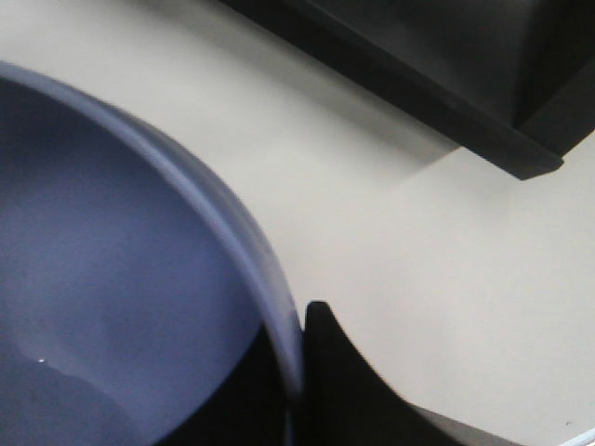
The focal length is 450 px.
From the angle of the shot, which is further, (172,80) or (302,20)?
(172,80)

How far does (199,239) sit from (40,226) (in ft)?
0.181

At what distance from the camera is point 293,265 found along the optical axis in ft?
1.370

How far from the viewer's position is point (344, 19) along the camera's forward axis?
24.5cm

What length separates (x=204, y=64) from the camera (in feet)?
0.991

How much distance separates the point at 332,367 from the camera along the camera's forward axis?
0.083 metres

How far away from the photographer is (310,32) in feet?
0.764

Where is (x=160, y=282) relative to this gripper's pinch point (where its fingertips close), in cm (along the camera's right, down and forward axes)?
(-4.7, -0.9, 3.4)

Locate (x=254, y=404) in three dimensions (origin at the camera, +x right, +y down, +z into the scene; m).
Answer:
(-0.007, 0.030, 0.071)

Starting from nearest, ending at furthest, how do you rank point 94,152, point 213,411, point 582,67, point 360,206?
point 213,411 → point 94,152 → point 582,67 → point 360,206

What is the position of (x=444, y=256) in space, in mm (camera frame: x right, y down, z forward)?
(131, 39, 414)

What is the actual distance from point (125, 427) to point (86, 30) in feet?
0.792

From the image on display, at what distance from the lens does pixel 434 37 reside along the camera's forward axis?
9.90 inches

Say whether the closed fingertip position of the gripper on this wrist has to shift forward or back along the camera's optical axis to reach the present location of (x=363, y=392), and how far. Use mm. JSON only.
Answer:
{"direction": "back", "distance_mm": 43}

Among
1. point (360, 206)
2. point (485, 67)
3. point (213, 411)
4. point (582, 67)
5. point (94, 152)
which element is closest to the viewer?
point (213, 411)

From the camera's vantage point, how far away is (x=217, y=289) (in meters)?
0.147

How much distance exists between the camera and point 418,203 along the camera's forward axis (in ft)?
1.237

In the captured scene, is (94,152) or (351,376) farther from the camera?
(94,152)

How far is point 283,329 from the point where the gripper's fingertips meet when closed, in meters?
0.022

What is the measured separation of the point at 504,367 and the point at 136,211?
507 millimetres

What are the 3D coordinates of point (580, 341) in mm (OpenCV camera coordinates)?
(306, 140, 502)

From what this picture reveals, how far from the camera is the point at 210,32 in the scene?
0.951 feet

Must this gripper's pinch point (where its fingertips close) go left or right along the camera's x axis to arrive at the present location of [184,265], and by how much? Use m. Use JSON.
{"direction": "left", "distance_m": 0.038}

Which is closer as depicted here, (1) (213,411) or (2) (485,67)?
(1) (213,411)

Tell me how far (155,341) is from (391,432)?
110 millimetres

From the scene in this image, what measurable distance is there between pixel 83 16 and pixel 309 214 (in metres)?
0.211
